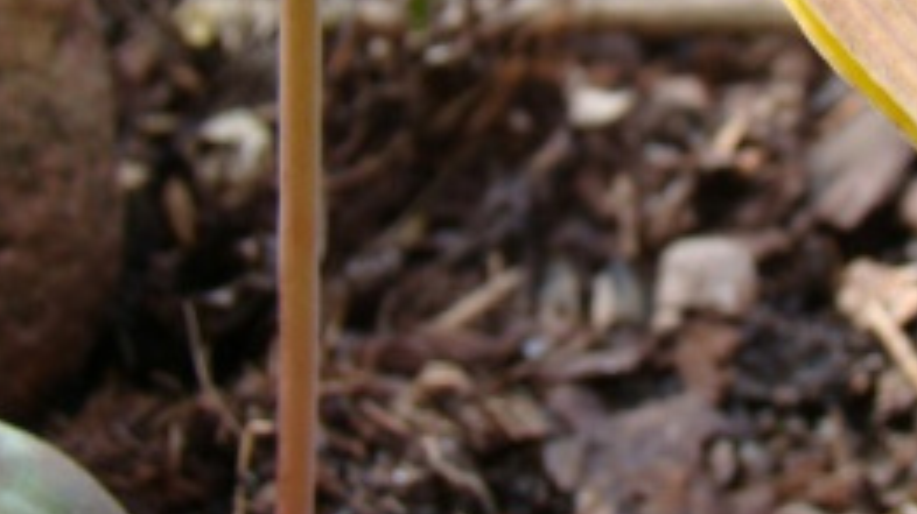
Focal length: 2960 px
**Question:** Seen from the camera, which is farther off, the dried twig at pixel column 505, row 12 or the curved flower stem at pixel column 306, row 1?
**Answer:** dried twig

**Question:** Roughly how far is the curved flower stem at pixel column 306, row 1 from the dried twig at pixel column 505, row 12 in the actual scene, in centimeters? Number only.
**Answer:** 6.7

